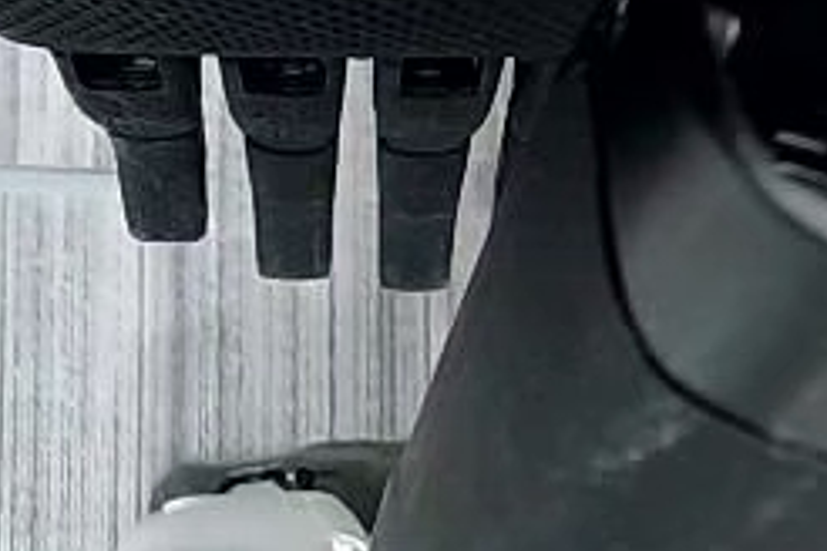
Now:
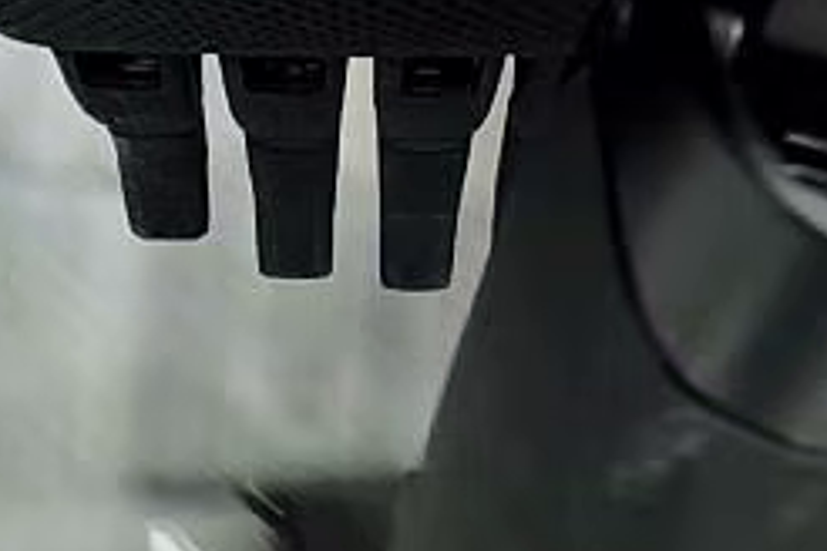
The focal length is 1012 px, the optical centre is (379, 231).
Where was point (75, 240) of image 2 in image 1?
[84, 243]
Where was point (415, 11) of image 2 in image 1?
on the gripper
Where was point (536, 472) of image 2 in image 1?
on the gripper
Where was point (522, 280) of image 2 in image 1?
on the gripper
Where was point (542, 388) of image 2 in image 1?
on the gripper
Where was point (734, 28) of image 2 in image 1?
on the gripper
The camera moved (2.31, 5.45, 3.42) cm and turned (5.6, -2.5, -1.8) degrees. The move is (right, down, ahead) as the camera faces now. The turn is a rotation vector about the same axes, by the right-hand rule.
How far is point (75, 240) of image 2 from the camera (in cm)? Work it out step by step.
Match in image 1: (84, 243)
Lens distortion: small
With the camera's turn undone = (84, 243) rotated by (-5.6, 2.5, 1.8) degrees = (128, 333)
Disparity in y = 333 - 240 = 93 px
Pixels from centre = 333 - 231 = 102 px
Depth = (focal length * move down - pixels from centre * move ahead) / disparity = (1012 * 5.45 - 102 * 3.42) / 93 = (5515.4 - 348.84) / 93 = 5166.56 / 93 = 55.6 cm
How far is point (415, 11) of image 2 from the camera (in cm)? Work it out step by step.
Match in image 1: it moves with the camera, so can't triangulate
Depth: about 7.4 cm
